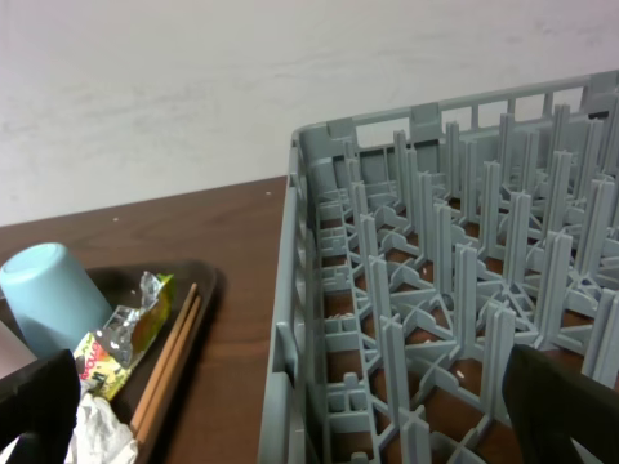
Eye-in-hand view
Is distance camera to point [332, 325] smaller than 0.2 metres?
no
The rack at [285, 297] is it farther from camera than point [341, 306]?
no
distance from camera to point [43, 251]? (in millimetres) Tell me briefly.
Looking through the camera, point [43, 251] is about 346 millimetres away.
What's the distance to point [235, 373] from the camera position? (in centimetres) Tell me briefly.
Point [235, 373] is at a depth of 31.0 centimetres.
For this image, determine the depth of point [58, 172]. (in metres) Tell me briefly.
From the lens, point [58, 172] is about 0.605 metres away.
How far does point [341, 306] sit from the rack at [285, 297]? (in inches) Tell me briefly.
The distance from the rack at [285, 297] to point [341, 306] is 5.6 inches.
